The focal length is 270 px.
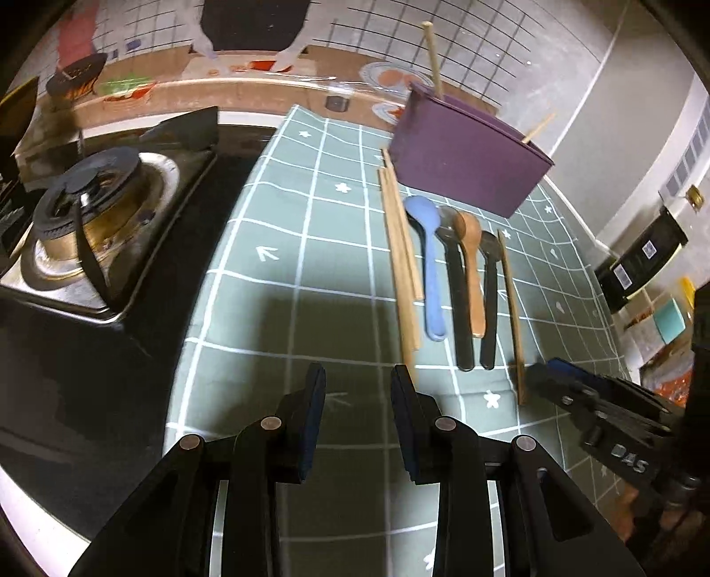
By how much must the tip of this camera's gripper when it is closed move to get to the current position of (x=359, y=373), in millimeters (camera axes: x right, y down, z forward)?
(2, 5, 14)

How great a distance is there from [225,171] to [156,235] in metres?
0.099

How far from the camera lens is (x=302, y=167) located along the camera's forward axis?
0.242m

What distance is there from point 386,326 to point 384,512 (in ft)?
0.358

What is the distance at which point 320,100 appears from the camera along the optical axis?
312 millimetres

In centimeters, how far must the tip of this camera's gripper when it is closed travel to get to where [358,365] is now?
1.7

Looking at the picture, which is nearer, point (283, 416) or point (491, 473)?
point (491, 473)

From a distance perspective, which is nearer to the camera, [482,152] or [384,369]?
[384,369]

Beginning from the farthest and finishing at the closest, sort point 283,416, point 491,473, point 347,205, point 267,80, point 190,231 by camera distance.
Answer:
1. point 267,80
2. point 347,205
3. point 190,231
4. point 283,416
5. point 491,473

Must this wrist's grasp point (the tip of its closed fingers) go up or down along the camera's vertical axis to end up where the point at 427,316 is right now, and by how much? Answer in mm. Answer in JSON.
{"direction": "up", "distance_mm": 24}

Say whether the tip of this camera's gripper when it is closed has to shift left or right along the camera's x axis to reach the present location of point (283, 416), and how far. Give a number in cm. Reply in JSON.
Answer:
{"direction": "left", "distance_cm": 2.4}

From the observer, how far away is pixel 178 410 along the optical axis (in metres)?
0.101

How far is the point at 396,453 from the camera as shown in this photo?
12.3cm

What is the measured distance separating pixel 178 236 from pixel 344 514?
0.195 meters

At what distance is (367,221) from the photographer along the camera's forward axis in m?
0.222

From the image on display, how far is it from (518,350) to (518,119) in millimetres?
401

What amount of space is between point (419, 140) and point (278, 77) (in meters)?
0.241

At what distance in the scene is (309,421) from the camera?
0.273ft

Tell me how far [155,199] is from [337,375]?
19.7 centimetres

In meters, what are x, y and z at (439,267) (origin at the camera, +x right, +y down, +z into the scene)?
(0.067, -0.027, 0.214)

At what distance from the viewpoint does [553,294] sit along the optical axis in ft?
0.831

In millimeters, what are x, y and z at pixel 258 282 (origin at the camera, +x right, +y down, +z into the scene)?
(-60, -11, 160)

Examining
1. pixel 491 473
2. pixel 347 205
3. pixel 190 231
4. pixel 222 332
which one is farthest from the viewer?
pixel 347 205

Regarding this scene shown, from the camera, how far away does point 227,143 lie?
23.9 cm

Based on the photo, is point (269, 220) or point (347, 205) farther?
point (347, 205)

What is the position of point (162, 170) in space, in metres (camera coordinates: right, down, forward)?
(-0.181, -0.121, 0.186)

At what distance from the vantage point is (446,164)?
253mm
